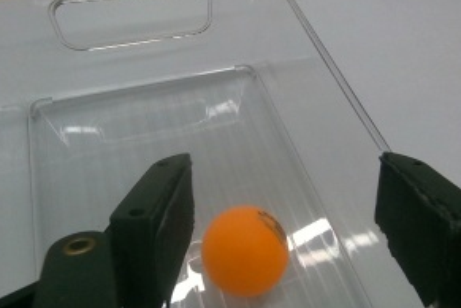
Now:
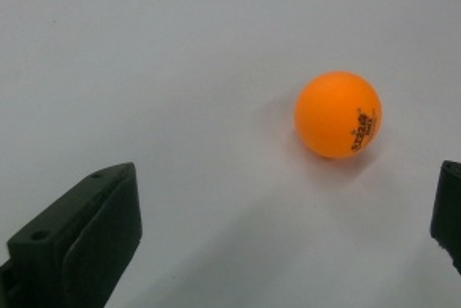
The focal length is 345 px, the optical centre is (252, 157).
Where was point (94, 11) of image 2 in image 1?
out of view
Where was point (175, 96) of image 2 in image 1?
[448, 57]
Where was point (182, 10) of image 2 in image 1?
[440, 2]
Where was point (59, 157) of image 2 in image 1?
[392, 76]
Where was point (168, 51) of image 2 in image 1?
[438, 28]
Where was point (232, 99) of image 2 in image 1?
out of view
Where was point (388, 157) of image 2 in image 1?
out of view
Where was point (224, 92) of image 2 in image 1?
out of view
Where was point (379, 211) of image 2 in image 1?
out of view
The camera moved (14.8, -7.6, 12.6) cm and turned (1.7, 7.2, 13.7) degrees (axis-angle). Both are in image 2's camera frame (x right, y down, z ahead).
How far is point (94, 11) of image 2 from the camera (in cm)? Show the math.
Match in image 1: out of view, so can't triangulate
Depth ≈ 22.1 cm
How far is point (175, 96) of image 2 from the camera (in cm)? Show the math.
Match in image 1: (448, 57)
Lens distortion: small
Without the rotation = (448, 57) rotated by (-1.7, -7.2, -13.7) degrees = (368, 37)
Parallax in x = 368 − 175 = 193 px
Pixels from centre = 368 − 252 = 116 px
Depth = (focal length × move right − pixels from centre × move ahead) ÷ parallax = (345 × 14.8 − 116 × 12.6) ÷ 193 = (5106 − 1461.6) ÷ 193 = 3644.4 ÷ 193 = 18.9 cm
